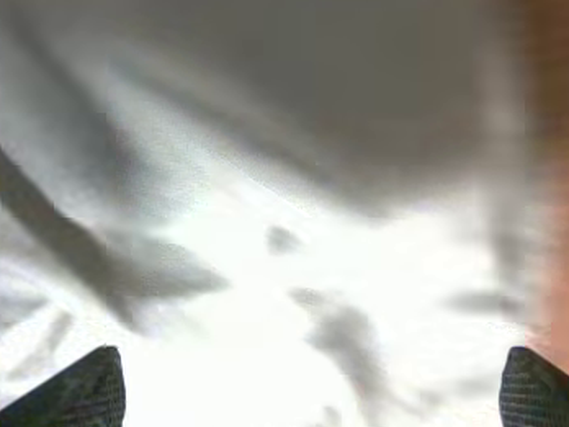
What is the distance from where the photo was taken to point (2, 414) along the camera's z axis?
70 millimetres

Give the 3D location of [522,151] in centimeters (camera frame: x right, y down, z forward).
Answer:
(5.1, -1.3, 11.1)

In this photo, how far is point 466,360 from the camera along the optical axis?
14.3 centimetres

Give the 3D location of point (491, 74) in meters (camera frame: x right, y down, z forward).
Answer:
(0.042, -0.028, 0.103)

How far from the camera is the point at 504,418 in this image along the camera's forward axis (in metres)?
0.095

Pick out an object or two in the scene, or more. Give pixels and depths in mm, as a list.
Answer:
- pale cloth (282,231): 127 mm

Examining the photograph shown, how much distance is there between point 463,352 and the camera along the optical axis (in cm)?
14.1

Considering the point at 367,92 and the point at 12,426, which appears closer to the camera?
the point at 12,426

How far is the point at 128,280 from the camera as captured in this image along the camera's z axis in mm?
139

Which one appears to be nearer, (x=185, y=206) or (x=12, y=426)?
(x=12, y=426)

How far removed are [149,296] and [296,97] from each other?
0.067 m

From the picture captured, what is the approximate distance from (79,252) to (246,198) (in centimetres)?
4.6

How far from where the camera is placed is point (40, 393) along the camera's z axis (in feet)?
0.249

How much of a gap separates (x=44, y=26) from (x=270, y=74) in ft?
0.151

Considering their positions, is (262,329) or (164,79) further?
(262,329)

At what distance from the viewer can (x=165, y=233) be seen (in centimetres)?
13.0

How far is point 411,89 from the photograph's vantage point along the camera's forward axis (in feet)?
0.349

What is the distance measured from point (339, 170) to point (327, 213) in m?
0.011
